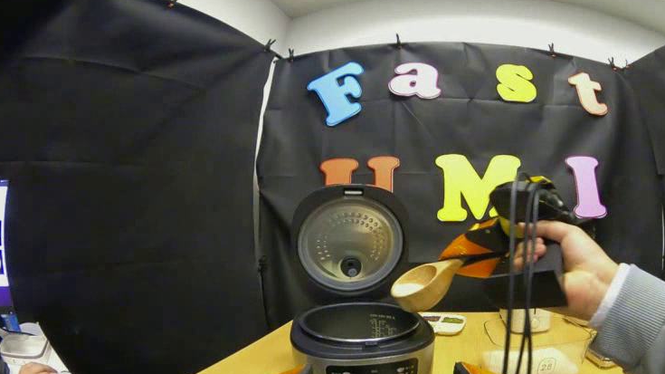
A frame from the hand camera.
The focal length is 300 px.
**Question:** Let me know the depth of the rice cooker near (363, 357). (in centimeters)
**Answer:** 29.4 cm

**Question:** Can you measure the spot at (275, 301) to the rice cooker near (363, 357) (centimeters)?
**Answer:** 91.2 cm

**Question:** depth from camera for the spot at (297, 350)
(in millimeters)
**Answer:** 324 mm

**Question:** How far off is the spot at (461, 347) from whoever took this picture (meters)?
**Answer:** 0.525 m

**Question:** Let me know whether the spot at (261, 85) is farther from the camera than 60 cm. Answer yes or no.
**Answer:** Yes

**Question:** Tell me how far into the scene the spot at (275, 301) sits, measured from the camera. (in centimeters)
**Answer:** 111.0 cm

